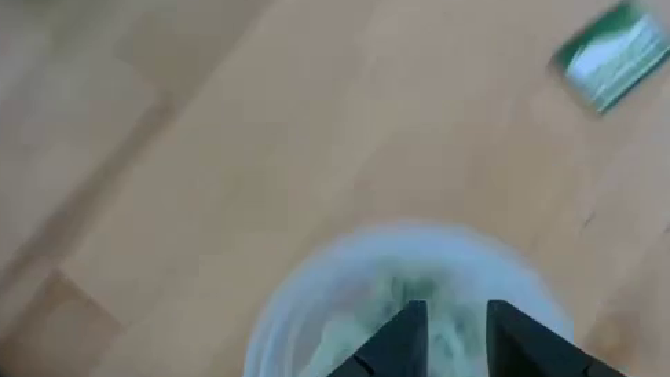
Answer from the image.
(1) From this photo, how wide is the green packet at [619, 50]? Roughly is fine.
Solution: 4 cm.
(2) Need depth of the green packet at [619, 50] from the camera. Roughly is fine.
Solution: 23 cm.
